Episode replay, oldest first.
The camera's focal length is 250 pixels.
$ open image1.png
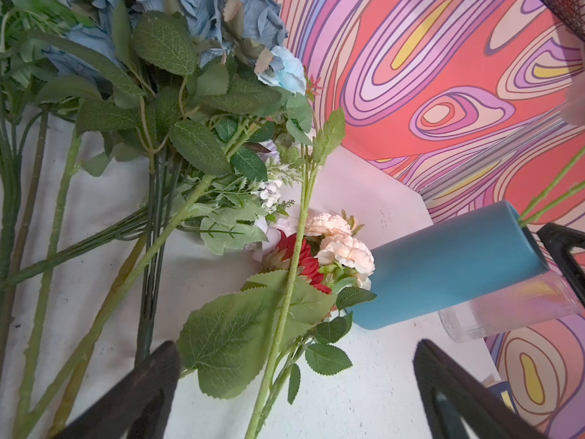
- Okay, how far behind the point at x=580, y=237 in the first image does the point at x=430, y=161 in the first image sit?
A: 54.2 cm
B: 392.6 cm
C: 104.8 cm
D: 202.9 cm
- A
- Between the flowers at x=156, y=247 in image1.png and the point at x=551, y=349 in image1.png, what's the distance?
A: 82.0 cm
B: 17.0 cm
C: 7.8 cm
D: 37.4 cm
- A
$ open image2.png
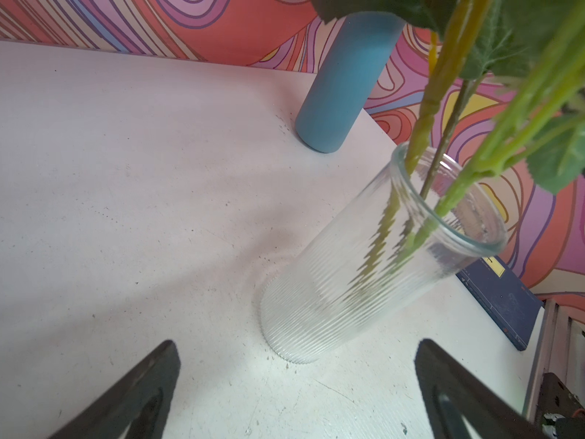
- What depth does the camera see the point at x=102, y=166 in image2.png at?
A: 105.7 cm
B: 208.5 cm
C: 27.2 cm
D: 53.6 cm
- C
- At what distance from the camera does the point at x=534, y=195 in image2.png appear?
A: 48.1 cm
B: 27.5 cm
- A
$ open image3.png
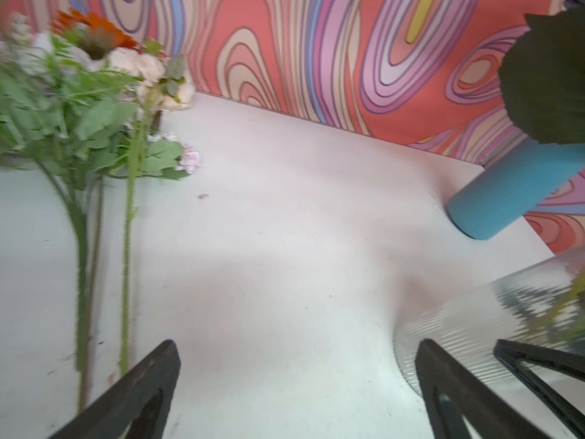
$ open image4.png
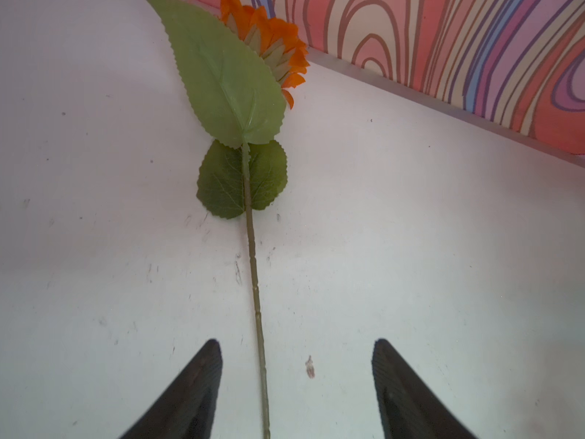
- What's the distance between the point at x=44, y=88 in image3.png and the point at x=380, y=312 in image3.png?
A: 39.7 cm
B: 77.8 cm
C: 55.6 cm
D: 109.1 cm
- A
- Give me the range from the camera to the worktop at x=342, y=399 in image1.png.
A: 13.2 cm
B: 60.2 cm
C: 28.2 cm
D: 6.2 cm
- C
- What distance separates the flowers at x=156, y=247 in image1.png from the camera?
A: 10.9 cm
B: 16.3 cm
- B
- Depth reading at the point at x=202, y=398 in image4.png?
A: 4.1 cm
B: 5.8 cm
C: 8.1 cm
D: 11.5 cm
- C
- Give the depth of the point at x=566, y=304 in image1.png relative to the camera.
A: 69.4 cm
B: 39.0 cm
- B
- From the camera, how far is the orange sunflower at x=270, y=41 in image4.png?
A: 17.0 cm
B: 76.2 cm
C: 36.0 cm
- A
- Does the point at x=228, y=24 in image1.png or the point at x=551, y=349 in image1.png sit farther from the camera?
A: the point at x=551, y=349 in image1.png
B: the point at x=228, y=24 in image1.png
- A
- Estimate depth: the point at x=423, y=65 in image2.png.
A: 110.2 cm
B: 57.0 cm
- B
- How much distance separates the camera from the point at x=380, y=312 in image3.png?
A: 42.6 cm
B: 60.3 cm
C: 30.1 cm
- C
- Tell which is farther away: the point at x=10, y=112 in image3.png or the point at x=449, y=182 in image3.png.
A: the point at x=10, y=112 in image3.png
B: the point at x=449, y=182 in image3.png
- B
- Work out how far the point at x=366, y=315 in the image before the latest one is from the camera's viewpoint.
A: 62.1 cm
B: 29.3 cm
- B
